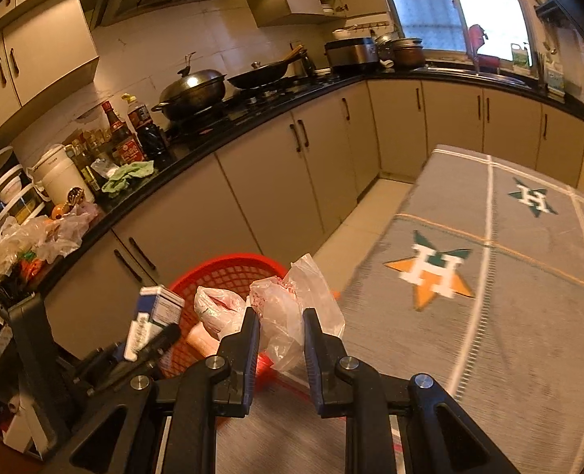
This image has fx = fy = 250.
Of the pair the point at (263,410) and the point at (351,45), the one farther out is the point at (351,45).
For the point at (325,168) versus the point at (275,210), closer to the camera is the point at (275,210).
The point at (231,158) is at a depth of 0.785 m.
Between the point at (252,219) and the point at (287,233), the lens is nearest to the point at (252,219).
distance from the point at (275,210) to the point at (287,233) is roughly 0.148 m
